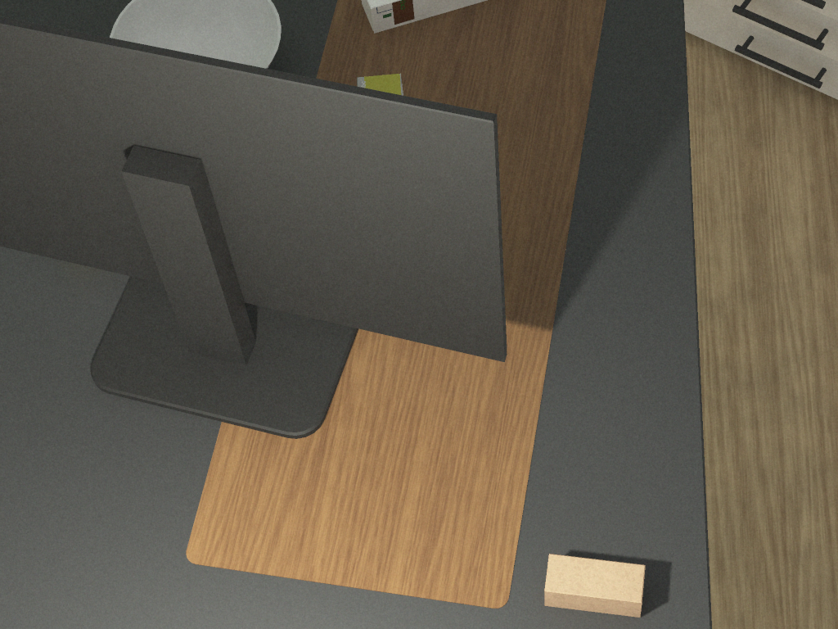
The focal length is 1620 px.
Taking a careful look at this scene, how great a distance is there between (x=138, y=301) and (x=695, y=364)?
19.82 inches

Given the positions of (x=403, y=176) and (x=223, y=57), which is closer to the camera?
(x=403, y=176)

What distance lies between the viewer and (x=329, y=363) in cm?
143.0

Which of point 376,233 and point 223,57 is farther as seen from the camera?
point 223,57

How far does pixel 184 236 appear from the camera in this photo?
1271 mm

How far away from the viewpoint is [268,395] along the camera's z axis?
141.6 cm

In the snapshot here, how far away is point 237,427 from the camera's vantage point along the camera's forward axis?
55.66 inches

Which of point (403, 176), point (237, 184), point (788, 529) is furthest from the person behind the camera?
point (788, 529)

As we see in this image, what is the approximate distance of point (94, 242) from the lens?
1.381 metres

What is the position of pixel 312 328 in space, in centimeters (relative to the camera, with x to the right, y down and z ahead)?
(-9.5, 1.3, 144.9)

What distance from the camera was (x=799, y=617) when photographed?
2066 millimetres

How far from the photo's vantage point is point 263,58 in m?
1.611

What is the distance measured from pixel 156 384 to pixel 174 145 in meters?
0.291

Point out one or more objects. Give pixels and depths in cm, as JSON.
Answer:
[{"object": "box", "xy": [594, 585], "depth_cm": 128.2}]

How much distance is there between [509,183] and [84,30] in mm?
482

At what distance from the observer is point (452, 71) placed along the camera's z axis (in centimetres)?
160.6

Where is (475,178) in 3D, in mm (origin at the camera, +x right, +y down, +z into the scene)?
(39, -95, 1133)

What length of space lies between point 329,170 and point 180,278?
8.41 inches
